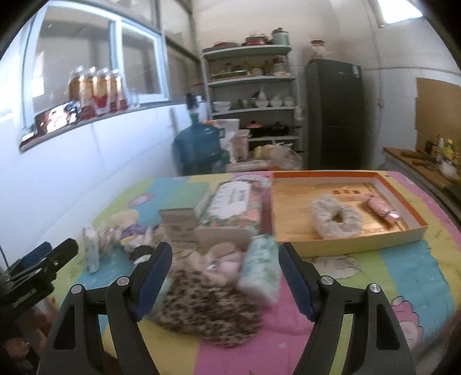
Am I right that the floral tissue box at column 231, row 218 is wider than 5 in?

Nope

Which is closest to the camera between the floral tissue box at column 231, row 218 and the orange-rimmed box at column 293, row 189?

The floral tissue box

